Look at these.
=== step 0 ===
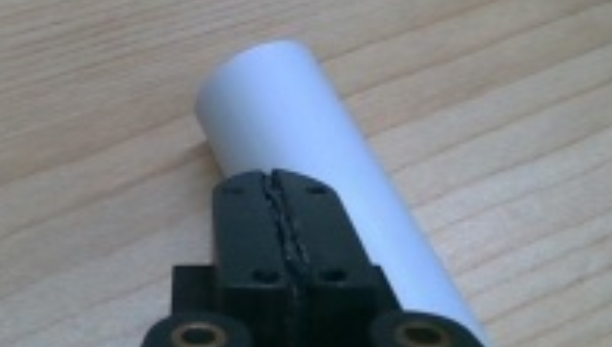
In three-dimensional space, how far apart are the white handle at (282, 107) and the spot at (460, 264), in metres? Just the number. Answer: 0.051
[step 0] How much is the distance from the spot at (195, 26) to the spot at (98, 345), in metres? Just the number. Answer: 0.075
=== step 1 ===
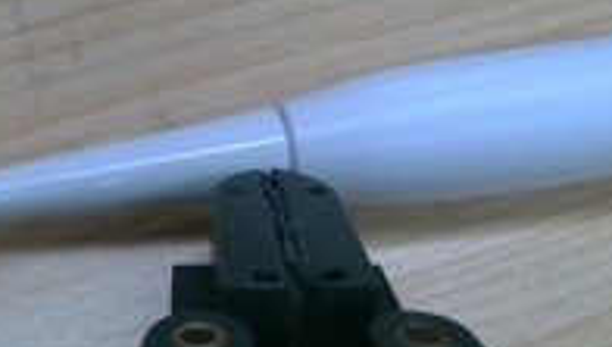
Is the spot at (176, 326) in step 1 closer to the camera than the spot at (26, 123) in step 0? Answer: yes
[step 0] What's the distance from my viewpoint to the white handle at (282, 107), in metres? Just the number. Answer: 0.109
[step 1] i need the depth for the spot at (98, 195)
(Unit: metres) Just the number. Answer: 0.108
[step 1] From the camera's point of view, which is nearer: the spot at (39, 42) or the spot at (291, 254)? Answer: spot at (291, 254)
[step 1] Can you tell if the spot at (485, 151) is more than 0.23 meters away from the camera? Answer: no
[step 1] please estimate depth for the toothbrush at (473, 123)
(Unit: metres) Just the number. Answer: 0.119
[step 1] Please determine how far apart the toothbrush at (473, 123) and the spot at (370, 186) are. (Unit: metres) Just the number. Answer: 0.022
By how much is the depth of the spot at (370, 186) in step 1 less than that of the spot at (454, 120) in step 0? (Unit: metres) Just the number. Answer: 0.042
